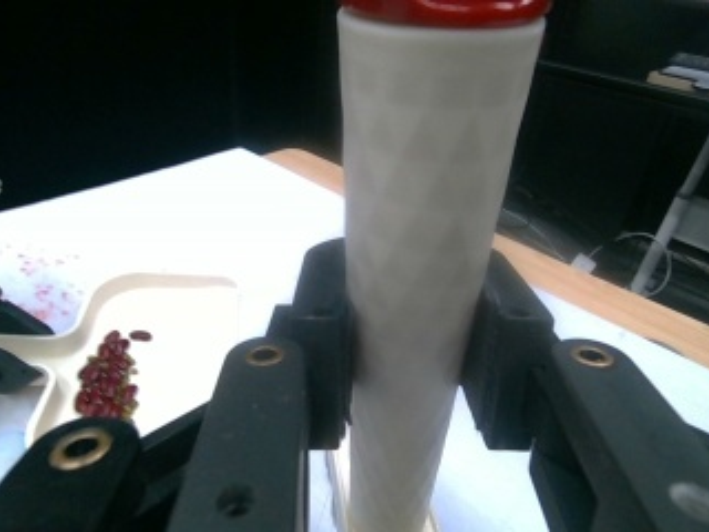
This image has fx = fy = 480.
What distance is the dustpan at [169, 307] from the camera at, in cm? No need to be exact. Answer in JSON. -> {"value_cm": 37}
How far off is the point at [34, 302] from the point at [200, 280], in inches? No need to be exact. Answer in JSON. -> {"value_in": 5}
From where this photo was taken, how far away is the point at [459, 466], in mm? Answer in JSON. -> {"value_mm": 283}
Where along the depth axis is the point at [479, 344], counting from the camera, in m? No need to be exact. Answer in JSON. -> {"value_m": 0.08}
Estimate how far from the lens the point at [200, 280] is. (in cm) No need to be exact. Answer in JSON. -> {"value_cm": 39}
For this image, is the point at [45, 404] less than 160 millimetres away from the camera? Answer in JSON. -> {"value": false}
